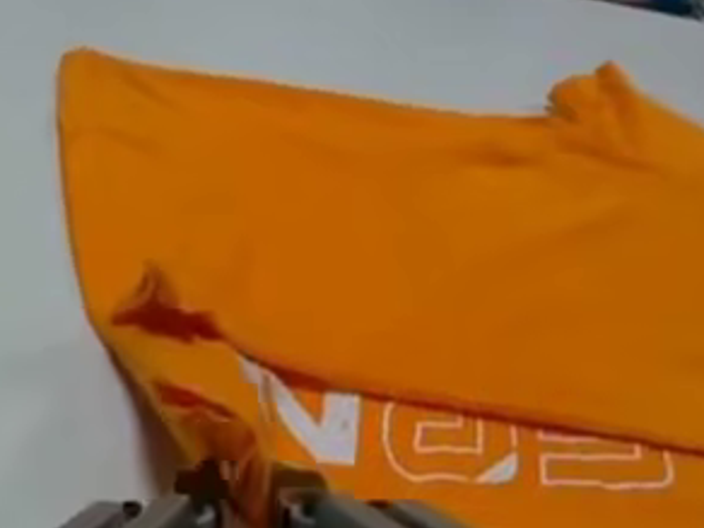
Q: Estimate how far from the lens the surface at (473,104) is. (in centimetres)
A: Roughly 54.3 centimetres from the viewpoint.
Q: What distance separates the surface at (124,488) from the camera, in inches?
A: About 9.6 inches.
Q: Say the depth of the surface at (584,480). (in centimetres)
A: It's 31.3 centimetres away.
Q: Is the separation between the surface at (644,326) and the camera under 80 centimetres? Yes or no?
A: yes
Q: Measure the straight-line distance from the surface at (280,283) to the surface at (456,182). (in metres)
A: Straight line: 0.151 metres.
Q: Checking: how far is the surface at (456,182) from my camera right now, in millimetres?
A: I'd say 454 millimetres.
